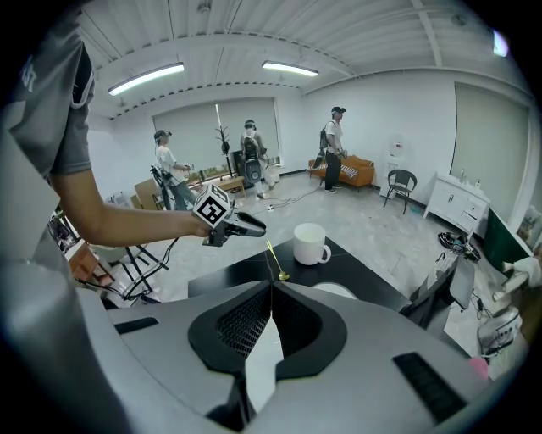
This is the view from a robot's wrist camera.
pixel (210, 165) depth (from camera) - 3.23 metres.
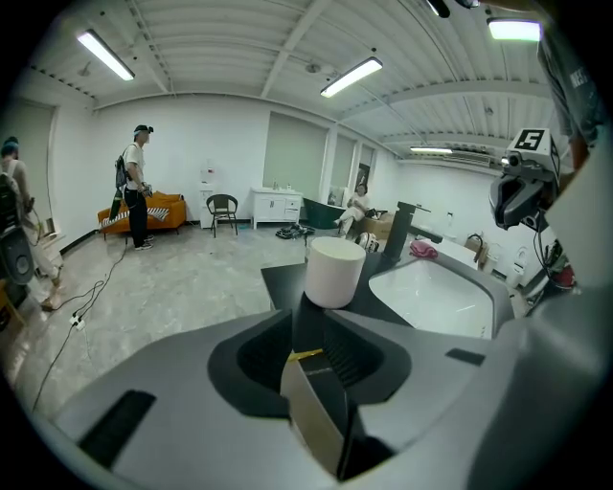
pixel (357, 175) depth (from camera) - 4.16 metres.
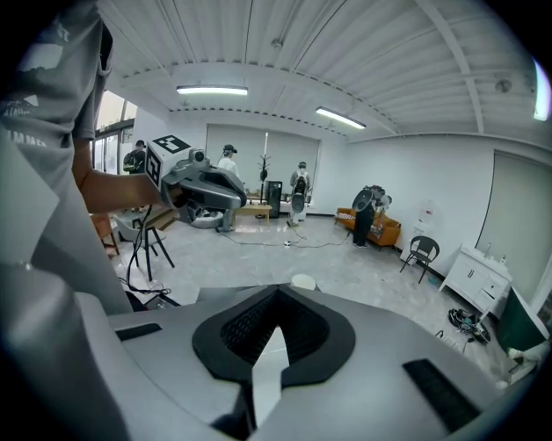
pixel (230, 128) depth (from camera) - 3.24 metres.
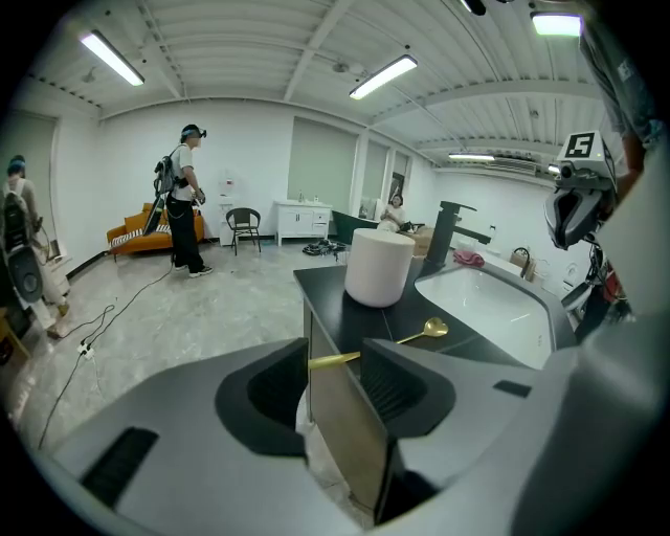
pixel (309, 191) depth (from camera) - 3.14 metres.
